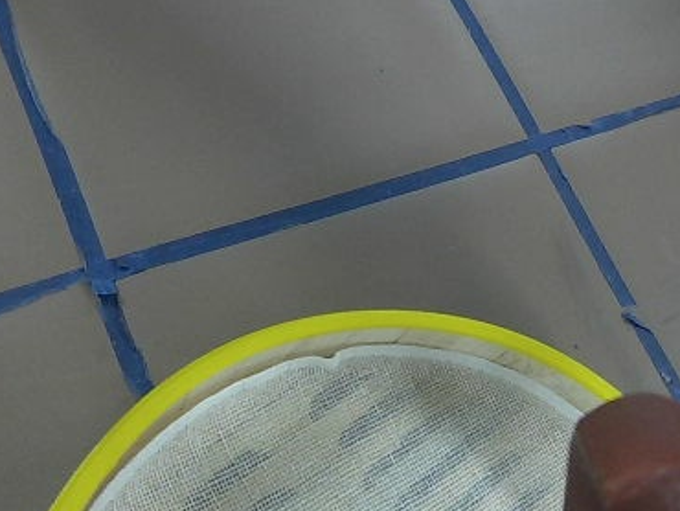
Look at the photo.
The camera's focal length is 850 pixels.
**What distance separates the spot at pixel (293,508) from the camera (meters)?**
0.268 m

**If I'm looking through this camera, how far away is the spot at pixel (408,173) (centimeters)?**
43.7 cm

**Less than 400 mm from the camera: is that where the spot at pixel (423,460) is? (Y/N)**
Y

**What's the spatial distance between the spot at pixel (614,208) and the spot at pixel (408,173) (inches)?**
4.8 in

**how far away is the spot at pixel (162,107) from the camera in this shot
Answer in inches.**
16.4 in

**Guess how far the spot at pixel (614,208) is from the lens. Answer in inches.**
18.2 in

